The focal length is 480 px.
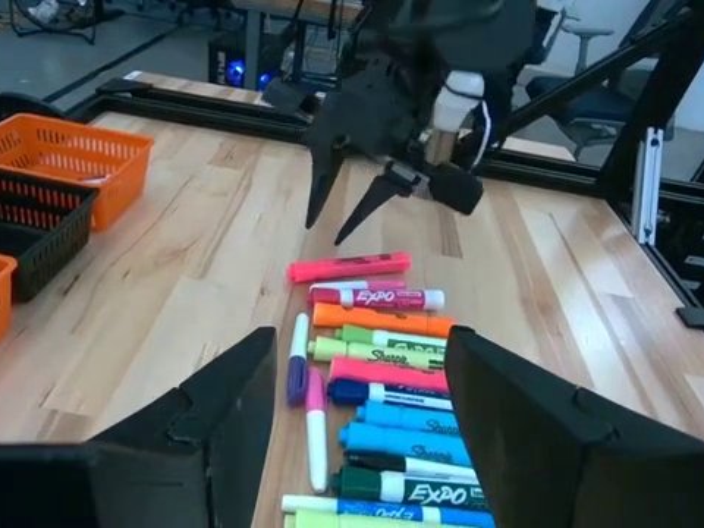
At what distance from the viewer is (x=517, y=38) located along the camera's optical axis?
277 mm

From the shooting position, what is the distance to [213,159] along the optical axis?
0.60 metres

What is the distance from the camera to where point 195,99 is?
0.70 meters

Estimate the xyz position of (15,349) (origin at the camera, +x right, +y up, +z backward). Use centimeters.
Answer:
(-23.6, -6.0, -31.5)

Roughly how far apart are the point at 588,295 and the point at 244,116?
1.669ft

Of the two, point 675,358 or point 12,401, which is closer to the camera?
point 12,401

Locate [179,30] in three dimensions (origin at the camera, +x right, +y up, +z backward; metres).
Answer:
(-1.547, 2.099, -4.159)

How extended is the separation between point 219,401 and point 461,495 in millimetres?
250

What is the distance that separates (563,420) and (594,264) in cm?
53.8

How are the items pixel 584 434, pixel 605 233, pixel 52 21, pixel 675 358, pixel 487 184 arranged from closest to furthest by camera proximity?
pixel 584 434
pixel 675 358
pixel 605 233
pixel 487 184
pixel 52 21

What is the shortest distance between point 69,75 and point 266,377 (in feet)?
12.20

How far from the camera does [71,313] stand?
35.1 cm

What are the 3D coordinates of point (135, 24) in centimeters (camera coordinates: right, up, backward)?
(-196.4, 217.8, -417.6)

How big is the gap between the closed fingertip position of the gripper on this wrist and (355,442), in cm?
20.6

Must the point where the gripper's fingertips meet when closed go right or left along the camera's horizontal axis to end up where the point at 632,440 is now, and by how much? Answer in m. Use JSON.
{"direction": "right", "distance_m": 0.032}

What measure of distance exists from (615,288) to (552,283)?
0.07 metres

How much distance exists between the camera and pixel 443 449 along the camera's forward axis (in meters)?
0.30

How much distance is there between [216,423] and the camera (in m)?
0.06

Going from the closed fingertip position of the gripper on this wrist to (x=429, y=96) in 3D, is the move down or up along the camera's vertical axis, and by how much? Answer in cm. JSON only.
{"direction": "up", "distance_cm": 14.1}

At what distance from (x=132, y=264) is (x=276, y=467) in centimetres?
22.9

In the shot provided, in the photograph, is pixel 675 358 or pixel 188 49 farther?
pixel 188 49

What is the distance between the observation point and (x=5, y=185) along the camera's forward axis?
398mm

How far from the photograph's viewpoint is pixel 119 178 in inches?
16.97

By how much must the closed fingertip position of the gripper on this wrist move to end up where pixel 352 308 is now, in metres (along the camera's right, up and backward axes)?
(-0.003, -0.017, -0.282)

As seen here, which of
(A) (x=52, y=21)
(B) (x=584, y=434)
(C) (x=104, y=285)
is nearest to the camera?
(B) (x=584, y=434)

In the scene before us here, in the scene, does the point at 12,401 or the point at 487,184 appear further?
the point at 487,184

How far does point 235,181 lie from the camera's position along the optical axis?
56.0 centimetres
